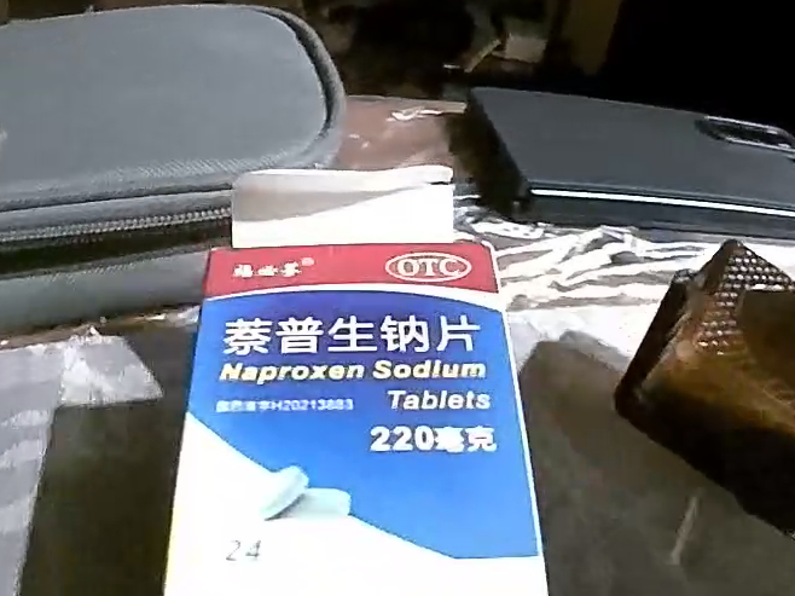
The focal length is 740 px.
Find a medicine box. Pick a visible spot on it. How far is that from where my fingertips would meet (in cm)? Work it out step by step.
Where the fingertips would meet: at (346, 580), depth ~ 13.1 cm
Medicine box: at (358, 493), depth ~ 8.8 cm
Forward = object depth - fingertip depth = 8.8 - 13.1 = -4.3 cm
Right of the fingertips ~ 0.1 cm
Down from the fingertips ~ -2.2 cm
Straight-line distance = sqrt(forward**2 + right**2 + down**2) = sqrt((-4.3)**2 + 0.1**2 + (-2.2)**2) = 4.8 cm
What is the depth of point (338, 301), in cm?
10.6
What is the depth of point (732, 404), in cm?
12.8
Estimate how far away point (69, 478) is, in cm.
15.3
